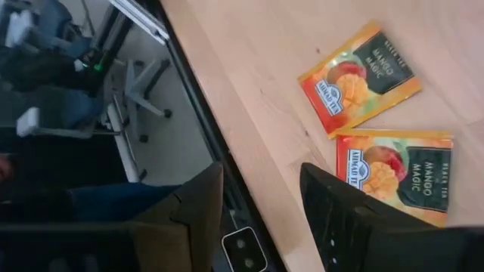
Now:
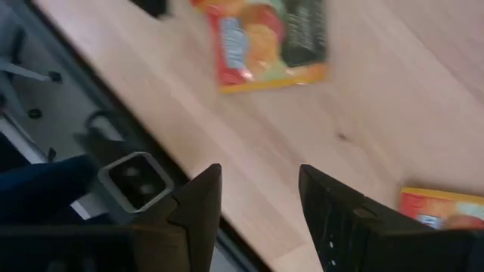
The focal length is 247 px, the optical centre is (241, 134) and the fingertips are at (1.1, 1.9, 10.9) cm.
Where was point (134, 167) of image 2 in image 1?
[242, 240]
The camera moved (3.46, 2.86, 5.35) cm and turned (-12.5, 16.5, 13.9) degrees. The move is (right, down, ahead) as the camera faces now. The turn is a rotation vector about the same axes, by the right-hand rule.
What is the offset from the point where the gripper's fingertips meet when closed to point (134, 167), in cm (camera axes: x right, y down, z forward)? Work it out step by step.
Match in image 1: (242, 240)
Lens distortion: small
Corrected for the turn = (242, 240) rotated by (12.5, -16.5, -13.9) degrees = (190, 188)
Shift in x = 190 - 134 = 56 px
Pixels from centre = 190 - 241 = -51 px
Depth = (focal length * move right - pixels from centre * move ahead) / shift = (247 * 3.46 - (-51) * 5.35) / 56 = (854.62 - (-272.85)) / 56 = 1127.47 / 56 = 20.1 cm
Right of the camera = (x - centre x) * depth / focal length = (134 - 241) * 20.1 / 247 = -8.7 cm
Down from the camera = (y - centre y) * depth / focal length = (167 - 134) * 20.1 / 247 = 2.7 cm
From the fingertips = (right, down, depth) - fingertips = (-8.7, 2.7, 20.1) - (1.1, 1.9, 10.9) = (-9.8, 0.8, 9.2) cm
Would the fingertips close on that exact spot? no
